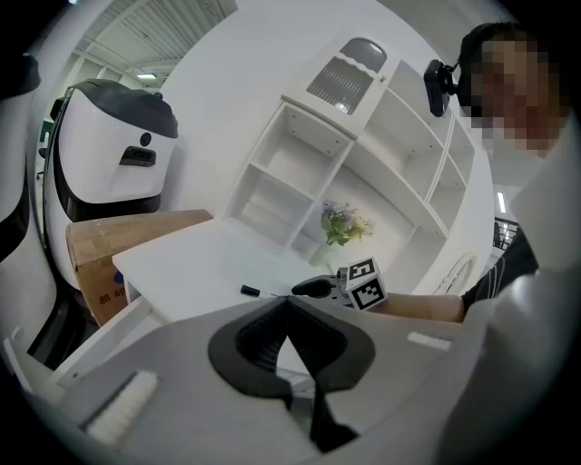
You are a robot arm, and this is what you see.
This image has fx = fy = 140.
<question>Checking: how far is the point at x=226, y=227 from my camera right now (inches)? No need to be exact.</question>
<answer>19 inches</answer>
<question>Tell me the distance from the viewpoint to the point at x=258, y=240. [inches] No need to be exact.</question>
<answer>21 inches</answer>
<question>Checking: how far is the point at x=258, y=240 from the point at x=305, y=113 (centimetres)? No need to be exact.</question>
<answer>50 centimetres</answer>
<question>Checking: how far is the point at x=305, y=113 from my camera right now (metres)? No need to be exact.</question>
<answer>0.38 metres</answer>
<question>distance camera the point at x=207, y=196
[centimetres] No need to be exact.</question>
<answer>71 centimetres</answer>
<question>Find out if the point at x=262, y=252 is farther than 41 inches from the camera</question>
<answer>No</answer>
